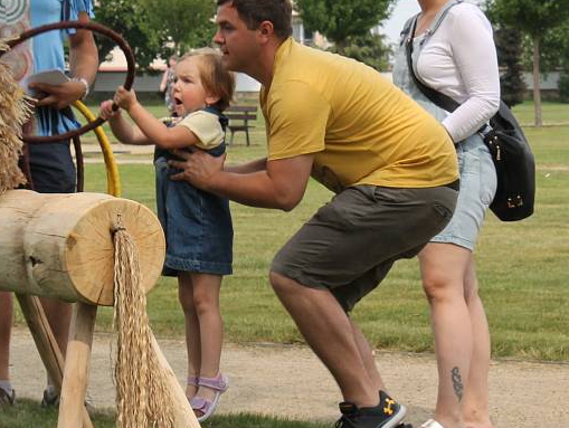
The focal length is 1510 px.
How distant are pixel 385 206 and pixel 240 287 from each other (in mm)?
4988

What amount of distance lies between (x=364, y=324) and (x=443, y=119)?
290 centimetres

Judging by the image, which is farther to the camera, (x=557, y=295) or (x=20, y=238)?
(x=557, y=295)

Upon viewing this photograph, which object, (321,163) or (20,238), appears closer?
(20,238)

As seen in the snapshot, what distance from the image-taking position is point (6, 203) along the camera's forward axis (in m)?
4.52

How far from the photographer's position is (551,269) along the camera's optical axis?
36.7 ft

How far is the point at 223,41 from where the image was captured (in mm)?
5173

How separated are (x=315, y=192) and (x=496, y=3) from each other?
25.5 metres

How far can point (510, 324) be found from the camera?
8571mm

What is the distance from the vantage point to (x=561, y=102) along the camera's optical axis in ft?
235

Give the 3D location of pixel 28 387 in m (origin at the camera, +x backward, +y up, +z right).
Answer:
(-6.80, -0.78, -1.15)

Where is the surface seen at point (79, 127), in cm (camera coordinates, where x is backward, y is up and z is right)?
(-525, 30, -71)

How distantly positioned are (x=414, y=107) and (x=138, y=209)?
140 centimetres

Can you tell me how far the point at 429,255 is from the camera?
5777mm

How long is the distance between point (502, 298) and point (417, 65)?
3.99 m

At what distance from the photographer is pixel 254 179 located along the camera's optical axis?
16.5 ft

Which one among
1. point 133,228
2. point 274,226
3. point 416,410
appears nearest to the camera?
point 133,228

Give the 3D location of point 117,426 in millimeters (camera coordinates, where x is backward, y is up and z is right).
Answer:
(-4242, -595, -467)

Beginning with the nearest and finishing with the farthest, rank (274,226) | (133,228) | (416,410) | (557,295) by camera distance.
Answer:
(133,228), (416,410), (557,295), (274,226)

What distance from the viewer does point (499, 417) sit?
633 centimetres

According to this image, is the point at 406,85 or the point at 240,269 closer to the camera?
the point at 406,85

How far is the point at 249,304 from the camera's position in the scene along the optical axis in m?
9.37

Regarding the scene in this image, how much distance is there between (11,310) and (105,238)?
6.59 ft
